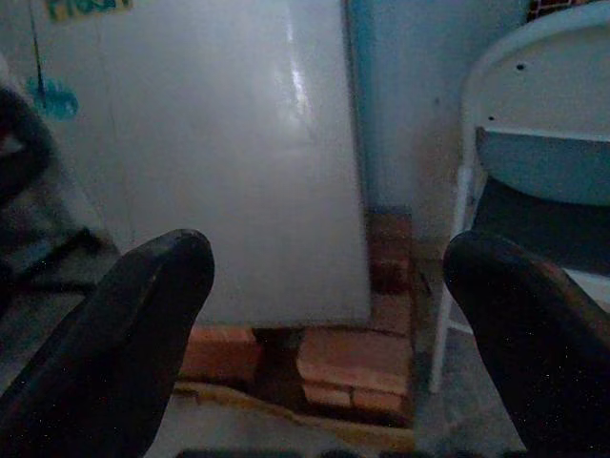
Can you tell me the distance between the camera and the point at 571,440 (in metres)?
0.062

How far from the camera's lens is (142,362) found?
0.066 metres

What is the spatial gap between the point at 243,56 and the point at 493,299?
45.2cm

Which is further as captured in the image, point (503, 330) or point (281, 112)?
point (281, 112)

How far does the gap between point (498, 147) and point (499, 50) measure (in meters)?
0.160

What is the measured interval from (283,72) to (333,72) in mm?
60

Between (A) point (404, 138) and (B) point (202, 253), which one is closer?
(B) point (202, 253)

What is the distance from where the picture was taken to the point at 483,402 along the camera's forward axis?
2.619 ft

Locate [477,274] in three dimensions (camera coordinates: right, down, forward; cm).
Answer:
(3.9, 1.1, 8.9)

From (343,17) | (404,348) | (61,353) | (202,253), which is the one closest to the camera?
(61,353)

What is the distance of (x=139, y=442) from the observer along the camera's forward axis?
0.224ft

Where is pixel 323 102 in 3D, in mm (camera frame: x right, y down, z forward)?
(21, -157, 485)

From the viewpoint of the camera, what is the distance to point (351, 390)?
0.732 meters

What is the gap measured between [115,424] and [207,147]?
0.523 meters

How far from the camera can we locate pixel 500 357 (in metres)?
0.079

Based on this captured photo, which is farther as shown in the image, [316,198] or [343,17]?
[316,198]

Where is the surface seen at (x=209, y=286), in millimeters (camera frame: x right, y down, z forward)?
(-26, 16, 102)

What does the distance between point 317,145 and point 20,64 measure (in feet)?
1.323

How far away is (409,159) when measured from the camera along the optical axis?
0.921m

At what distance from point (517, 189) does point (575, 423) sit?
64.8 cm

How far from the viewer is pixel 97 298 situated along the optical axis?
0.222 feet

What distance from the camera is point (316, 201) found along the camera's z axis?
0.590m

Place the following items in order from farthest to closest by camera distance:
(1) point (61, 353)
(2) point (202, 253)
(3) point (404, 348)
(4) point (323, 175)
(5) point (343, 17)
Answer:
1. (3) point (404, 348)
2. (4) point (323, 175)
3. (5) point (343, 17)
4. (2) point (202, 253)
5. (1) point (61, 353)
